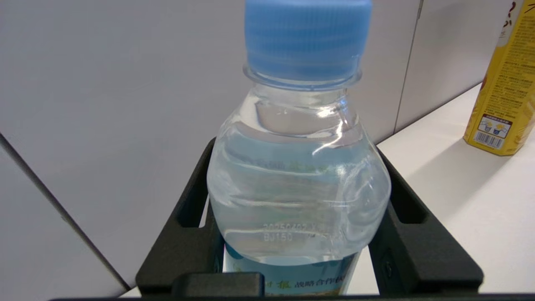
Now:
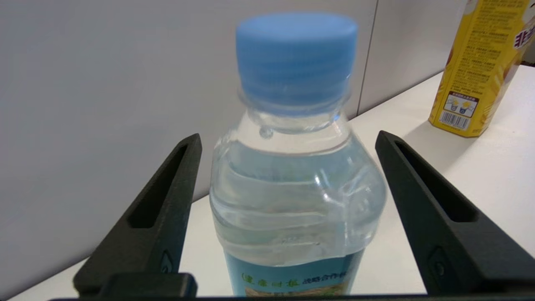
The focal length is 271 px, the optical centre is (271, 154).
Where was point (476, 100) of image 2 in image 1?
[510, 123]
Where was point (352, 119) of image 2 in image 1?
[388, 138]
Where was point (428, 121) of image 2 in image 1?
[462, 139]
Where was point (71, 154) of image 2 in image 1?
[175, 183]
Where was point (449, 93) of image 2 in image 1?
[483, 115]
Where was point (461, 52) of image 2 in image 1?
[494, 80]
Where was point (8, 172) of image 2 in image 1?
[138, 198]
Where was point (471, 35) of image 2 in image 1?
[503, 66]
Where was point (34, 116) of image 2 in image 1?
[156, 159]
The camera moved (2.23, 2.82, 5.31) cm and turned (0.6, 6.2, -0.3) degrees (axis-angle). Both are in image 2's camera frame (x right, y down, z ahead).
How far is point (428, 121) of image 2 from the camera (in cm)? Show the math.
Same point in image 1: (462, 139)
Lens distortion: small
Corrected for the turn = (462, 139) rotated by (-0.6, -6.2, 0.3) degrees = (421, 144)
Parallax in y = 144 - 121 = 23 px
Pixels from centre = 144 - 154 = -10 px
Depth = (focal length * move down - pixels from centre * move ahead) / parallax = (271 * 2.82 - (-10) * 5.31) / 23 = (764.22 - (-53.1)) / 23 = 817.32 / 23 = 35.5 cm
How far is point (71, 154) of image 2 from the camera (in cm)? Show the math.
Same point in image 1: (175, 183)
Lens distortion: small
Corrected for the turn = (175, 183) rotated by (-0.6, -6.2, 0.3) degrees = (140, 187)
Parallax in x = 140 - 71 = 69 px
Pixels from centre = 140 - 271 = -131 px
Depth = (focal length * move right - pixels from centre * move ahead) / parallax = (271 * 2.23 - (-131) * 5.31) / 69 = (604.33 - (-695.61)) / 69 = 1299.94 / 69 = 18.8 cm
